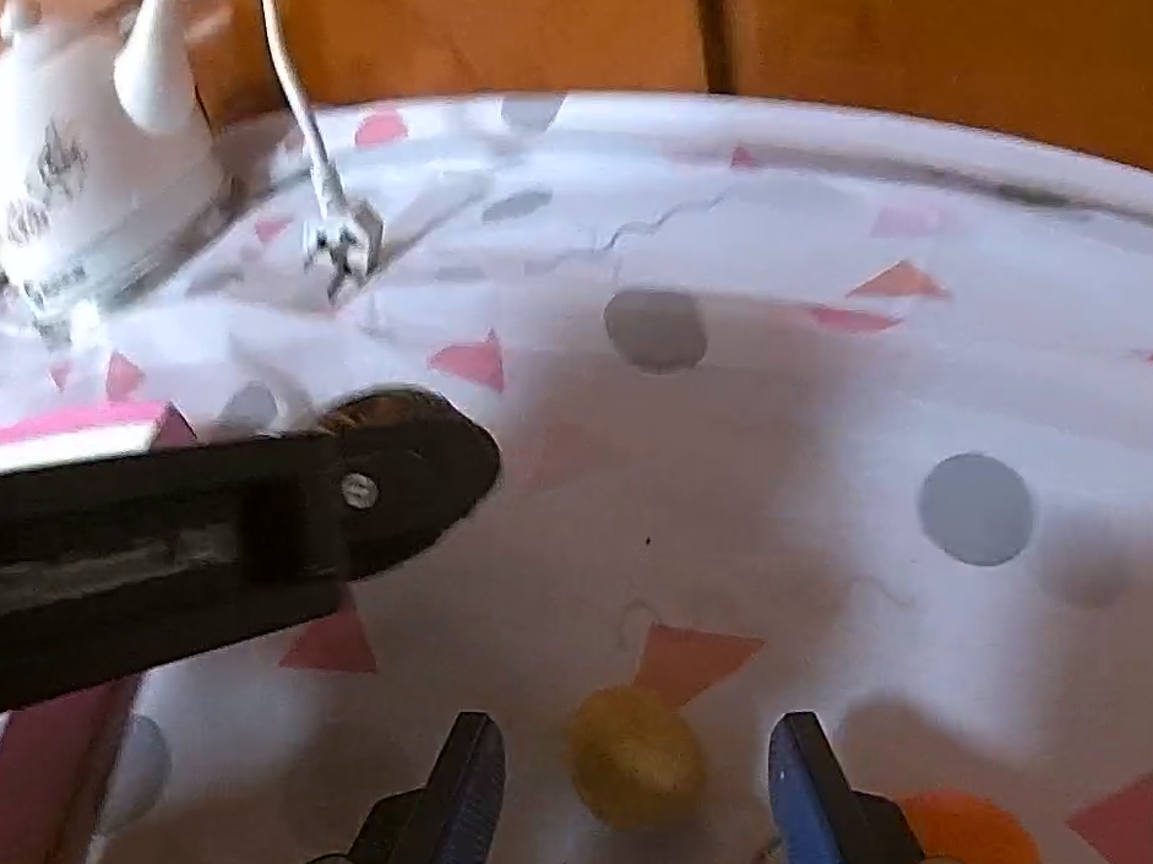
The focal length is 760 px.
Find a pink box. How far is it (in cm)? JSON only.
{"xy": [52, 435], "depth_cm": 20.4}
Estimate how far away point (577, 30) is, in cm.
29.7
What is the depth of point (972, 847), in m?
0.098
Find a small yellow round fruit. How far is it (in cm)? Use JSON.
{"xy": [634, 759], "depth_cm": 12.6}
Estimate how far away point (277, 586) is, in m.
0.062
